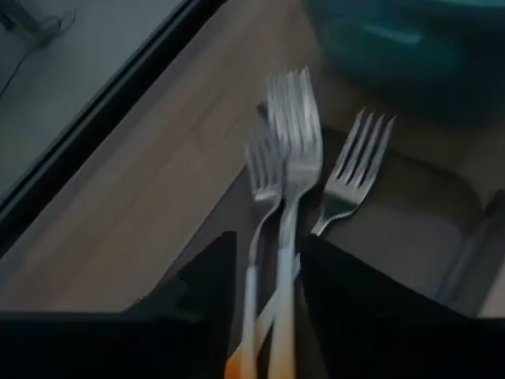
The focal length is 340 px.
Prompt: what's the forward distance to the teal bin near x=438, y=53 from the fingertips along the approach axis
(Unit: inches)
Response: 2

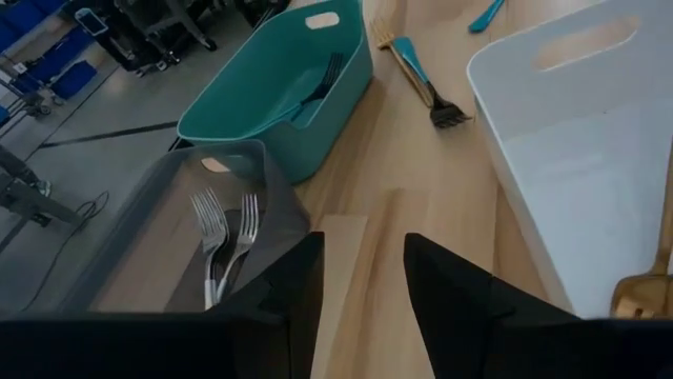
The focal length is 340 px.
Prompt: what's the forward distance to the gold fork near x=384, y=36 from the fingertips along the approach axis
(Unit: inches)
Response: 15

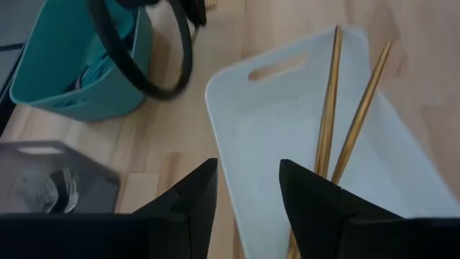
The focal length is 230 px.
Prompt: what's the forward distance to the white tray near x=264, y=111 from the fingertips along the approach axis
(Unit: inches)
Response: 6

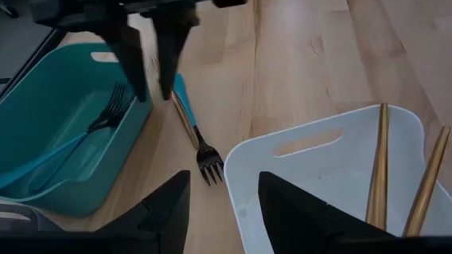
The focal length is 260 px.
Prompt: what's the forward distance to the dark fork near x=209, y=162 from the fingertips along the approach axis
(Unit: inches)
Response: 6

